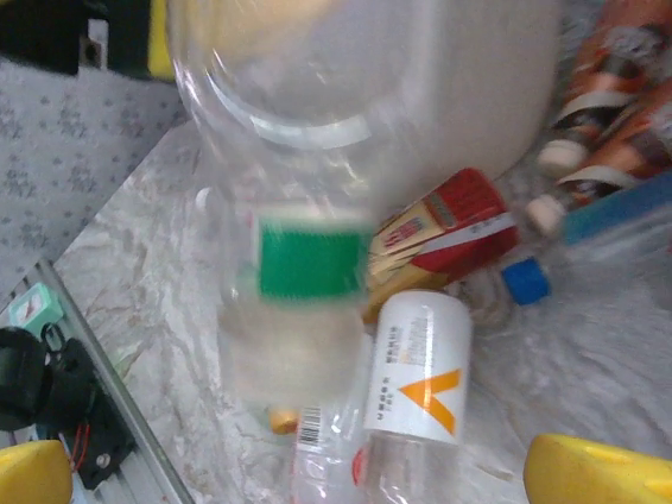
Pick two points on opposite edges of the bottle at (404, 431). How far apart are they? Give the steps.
Actual span ≈ 5.9 cm
Edge pixels: (366, 427), (459, 439)
Span in the image = √((459 - 366)² + (439 - 427)²) = 94 px
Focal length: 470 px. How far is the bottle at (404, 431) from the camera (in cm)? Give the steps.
Distance from the camera = focal length · actual span / span in the image = 470 · 5.9 / 94 = 29.5 cm
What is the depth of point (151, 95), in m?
0.72
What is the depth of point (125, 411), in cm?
50.4
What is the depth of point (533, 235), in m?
0.37
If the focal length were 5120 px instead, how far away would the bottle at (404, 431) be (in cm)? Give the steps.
Distance from the camera = focal length · actual span / span in the image = 5120 · 5.9 / 94 = 321.4 cm
